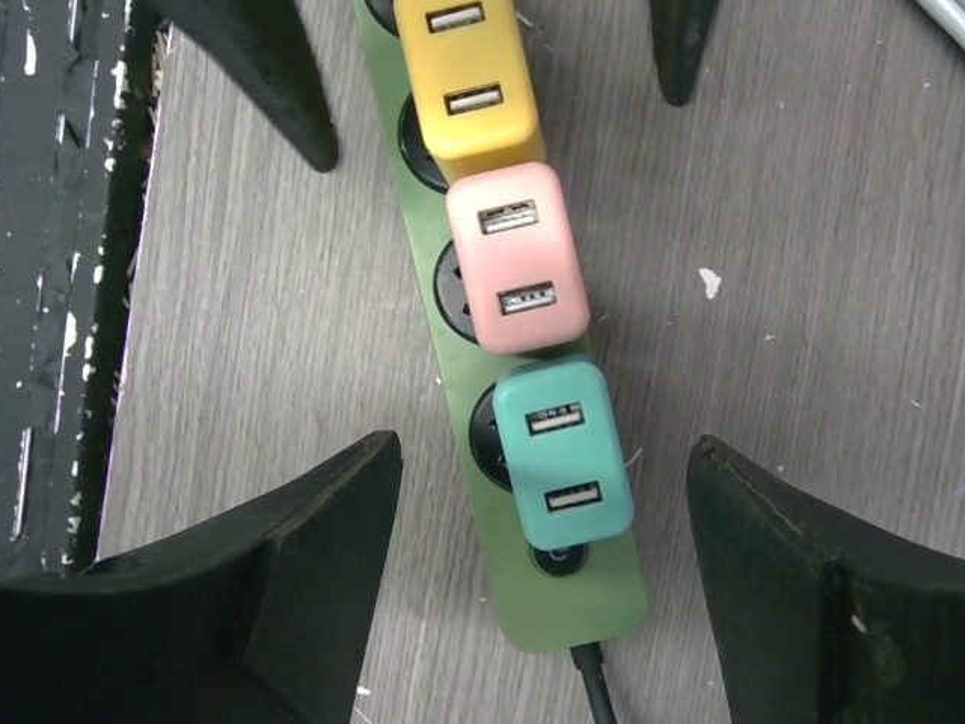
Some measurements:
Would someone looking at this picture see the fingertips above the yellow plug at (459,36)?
no
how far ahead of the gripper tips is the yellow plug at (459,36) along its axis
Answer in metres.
0.062
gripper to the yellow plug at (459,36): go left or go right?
left
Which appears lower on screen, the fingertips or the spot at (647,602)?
the spot at (647,602)
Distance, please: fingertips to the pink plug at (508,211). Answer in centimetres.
5.3
